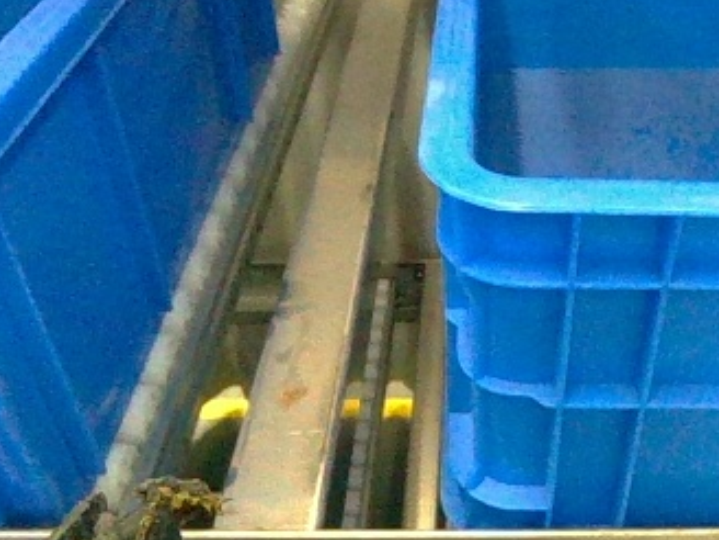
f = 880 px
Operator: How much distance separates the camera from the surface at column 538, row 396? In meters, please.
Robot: Roughly 0.267 m from the viewpoint.
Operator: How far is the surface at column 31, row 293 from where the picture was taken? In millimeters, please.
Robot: Somewhere near 321 mm.
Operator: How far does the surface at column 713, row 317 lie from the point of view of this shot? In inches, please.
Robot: Looks like 9.5 in.
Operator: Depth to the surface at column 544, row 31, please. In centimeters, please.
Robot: The depth is 64.2 cm.
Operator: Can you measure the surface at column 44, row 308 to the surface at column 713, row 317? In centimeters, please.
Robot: Roughly 23.1 cm in a straight line.
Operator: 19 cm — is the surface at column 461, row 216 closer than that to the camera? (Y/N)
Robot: N
